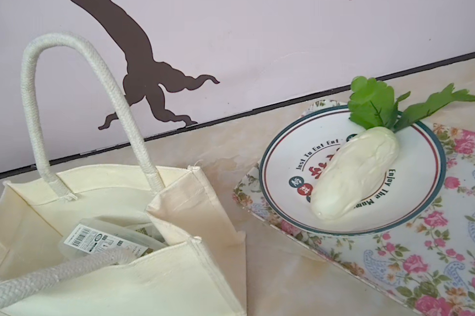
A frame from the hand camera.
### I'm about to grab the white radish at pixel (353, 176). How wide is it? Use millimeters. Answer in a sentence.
The width of the white radish at pixel (353, 176) is 57 millimeters.

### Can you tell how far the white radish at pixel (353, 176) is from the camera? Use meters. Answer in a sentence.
The distance from the camera to the white radish at pixel (353, 176) is 0.336 meters.

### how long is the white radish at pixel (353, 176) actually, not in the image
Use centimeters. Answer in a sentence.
The overall length of the white radish at pixel (353, 176) works out to 12.4 centimeters.

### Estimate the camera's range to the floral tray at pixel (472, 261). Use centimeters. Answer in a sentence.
The distance from the camera to the floral tray at pixel (472, 261) is 29.3 centimeters.

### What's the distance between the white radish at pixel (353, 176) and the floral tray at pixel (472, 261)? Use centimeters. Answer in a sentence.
The distance separating the white radish at pixel (353, 176) and the floral tray at pixel (472, 261) is roughly 12.3 centimeters.

